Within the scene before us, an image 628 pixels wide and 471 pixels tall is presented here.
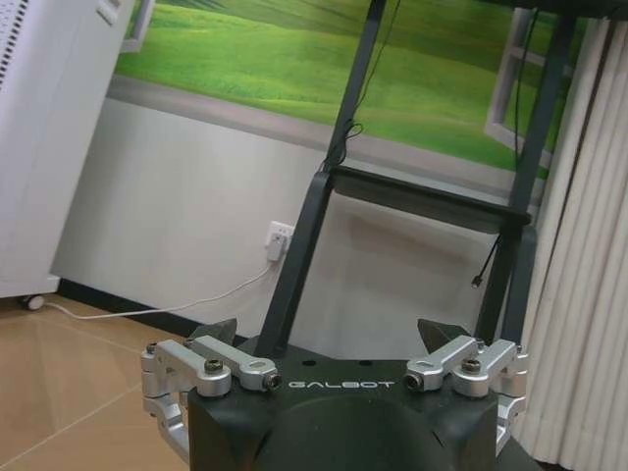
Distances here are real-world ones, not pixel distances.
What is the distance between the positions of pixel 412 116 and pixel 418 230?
355mm

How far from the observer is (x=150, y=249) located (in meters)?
1.248

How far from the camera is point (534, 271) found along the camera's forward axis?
100.7cm

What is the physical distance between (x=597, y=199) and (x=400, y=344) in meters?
0.652

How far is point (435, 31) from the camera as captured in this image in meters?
1.199

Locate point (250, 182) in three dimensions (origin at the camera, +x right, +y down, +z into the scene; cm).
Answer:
(-18.9, -18.2, 122.7)

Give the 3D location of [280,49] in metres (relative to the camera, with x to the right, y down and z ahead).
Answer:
(-0.097, -0.617, 1.244)

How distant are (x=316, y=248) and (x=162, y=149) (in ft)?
1.991

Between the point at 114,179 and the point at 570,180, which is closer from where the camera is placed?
the point at 570,180

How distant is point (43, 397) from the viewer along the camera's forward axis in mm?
664

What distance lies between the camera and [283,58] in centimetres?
124.2

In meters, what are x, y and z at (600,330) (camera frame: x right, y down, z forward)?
(0.726, 0.229, 0.956)

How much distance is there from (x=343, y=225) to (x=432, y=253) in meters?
0.279

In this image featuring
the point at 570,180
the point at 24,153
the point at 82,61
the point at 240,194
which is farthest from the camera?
the point at 240,194

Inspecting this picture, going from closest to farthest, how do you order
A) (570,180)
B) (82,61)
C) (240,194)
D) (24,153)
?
(24,153), (82,61), (570,180), (240,194)

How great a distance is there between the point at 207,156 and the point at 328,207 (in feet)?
1.404

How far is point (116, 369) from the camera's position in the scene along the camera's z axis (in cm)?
85.4

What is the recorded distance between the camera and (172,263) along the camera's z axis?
1238 millimetres

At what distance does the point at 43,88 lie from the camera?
86.4 cm

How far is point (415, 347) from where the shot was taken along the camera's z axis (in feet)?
3.753

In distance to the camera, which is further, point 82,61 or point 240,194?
point 240,194

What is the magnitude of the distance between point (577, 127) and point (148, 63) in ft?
4.339

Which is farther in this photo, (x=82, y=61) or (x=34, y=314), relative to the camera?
(x=34, y=314)
